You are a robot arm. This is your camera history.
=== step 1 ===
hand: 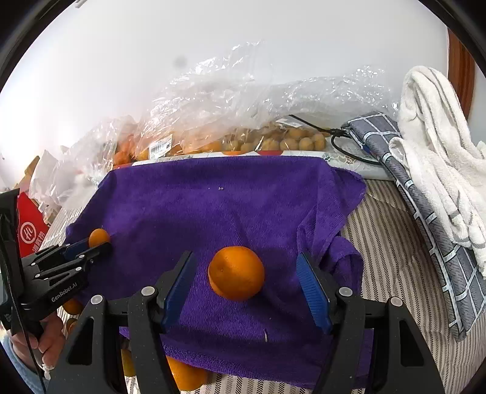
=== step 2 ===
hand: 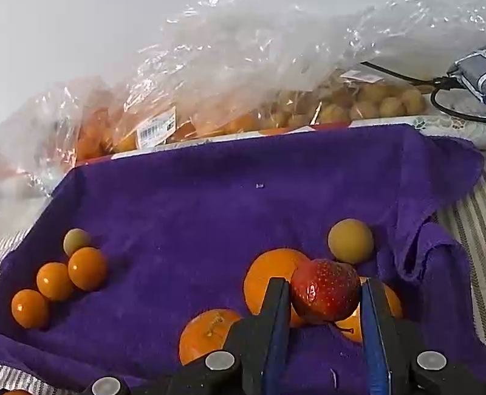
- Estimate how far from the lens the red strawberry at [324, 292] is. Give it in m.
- 0.107 m
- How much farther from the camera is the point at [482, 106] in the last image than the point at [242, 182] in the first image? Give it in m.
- 0.042 m
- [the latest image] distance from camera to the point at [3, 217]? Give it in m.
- 0.445 m
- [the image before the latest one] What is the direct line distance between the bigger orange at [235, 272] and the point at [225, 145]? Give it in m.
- 0.200 m
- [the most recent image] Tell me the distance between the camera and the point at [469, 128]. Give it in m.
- 0.245 m
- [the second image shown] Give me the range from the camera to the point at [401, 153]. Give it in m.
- 0.243 m
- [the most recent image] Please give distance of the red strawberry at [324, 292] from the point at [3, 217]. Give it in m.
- 0.495 m
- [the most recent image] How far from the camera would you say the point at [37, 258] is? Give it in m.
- 0.300 m
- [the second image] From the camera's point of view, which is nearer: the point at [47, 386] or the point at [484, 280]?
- The point at [484, 280]
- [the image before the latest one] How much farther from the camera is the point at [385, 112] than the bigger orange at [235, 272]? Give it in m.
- 0.028 m
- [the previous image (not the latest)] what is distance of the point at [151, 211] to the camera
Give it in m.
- 0.221 m
